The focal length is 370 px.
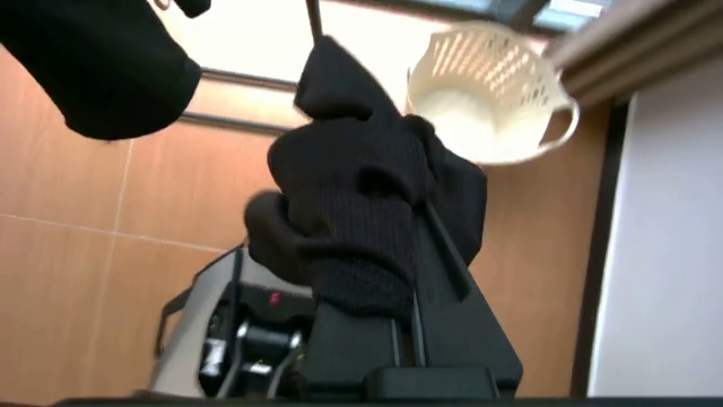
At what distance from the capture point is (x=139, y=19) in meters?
0.509

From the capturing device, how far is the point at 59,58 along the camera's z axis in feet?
1.371

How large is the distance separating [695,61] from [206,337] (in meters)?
1.427

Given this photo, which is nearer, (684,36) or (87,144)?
(684,36)

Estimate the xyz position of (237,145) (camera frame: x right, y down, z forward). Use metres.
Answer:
(-0.416, -0.201, 1.261)

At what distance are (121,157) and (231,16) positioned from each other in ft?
2.044

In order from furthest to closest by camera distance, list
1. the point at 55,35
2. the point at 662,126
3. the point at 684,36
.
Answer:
1. the point at 662,126
2. the point at 684,36
3. the point at 55,35

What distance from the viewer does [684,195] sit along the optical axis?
96.2 cm

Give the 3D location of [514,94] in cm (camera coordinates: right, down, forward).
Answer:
(48.5, -33.9, 113.2)

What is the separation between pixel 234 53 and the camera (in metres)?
1.278

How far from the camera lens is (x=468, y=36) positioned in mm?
1011

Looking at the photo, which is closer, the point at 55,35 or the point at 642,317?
the point at 55,35

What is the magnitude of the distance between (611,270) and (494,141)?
0.556 metres

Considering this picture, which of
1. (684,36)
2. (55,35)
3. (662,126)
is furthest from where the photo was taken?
(662,126)

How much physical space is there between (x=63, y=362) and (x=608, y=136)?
2022 millimetres

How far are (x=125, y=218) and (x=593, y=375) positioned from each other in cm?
161.7

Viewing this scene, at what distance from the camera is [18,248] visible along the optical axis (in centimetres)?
121.6

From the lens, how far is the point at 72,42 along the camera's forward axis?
0.415 meters

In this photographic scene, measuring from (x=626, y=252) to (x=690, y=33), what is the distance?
62.7 centimetres

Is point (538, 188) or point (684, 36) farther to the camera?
point (538, 188)

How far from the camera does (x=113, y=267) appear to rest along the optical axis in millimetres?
1227

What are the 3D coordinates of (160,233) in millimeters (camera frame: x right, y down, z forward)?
(-671, 101, 1238)

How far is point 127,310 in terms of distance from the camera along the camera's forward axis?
4.004 feet
